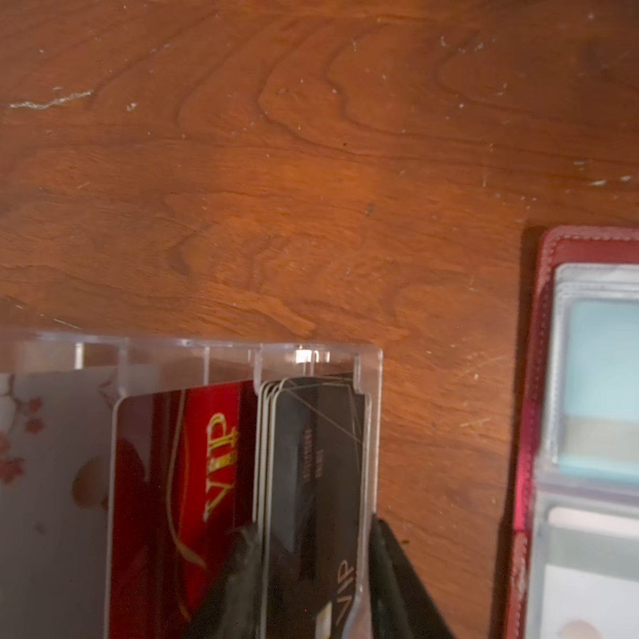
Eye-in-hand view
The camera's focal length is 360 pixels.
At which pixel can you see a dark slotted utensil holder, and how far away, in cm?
I don't see a dark slotted utensil holder.
Find any card holder and give the pixel.
column 603, row 394
